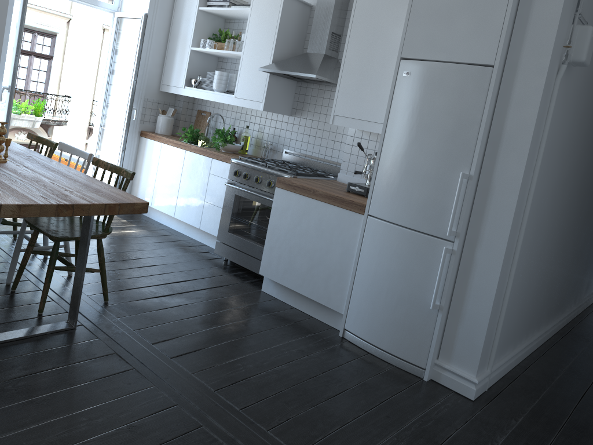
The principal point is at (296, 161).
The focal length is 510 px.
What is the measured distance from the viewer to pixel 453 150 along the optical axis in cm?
287

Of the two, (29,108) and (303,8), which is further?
(29,108)

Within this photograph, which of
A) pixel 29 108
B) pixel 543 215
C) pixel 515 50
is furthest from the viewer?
pixel 29 108

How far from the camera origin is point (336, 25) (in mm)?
4365

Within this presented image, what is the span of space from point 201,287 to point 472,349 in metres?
1.87

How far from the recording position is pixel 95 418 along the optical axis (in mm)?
2040

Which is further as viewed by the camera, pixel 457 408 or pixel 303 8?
pixel 303 8

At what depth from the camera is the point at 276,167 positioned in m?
4.06

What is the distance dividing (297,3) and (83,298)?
9.74 feet

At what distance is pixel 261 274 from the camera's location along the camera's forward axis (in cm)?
402

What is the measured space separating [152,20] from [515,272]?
4.17 metres

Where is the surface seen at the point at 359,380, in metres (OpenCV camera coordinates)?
(0.34, 1.19, 2.77)

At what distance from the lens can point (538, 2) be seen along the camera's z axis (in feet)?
8.89

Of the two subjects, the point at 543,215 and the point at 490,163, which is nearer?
the point at 490,163

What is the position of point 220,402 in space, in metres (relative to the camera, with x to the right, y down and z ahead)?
(-0.34, 1.09, 2.31)

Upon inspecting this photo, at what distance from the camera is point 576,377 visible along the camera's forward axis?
11.1 ft

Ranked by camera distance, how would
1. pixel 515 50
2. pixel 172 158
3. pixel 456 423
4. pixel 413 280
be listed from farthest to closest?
pixel 172 158, pixel 413 280, pixel 515 50, pixel 456 423

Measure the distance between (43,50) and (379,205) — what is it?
1201 cm

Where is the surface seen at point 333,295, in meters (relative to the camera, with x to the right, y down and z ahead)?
(0.25, 0.88, 3.35)

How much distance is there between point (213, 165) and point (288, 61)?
1173 millimetres

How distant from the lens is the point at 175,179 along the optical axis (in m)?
5.03

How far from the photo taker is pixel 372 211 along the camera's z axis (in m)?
3.19

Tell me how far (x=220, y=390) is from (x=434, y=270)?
1330 millimetres
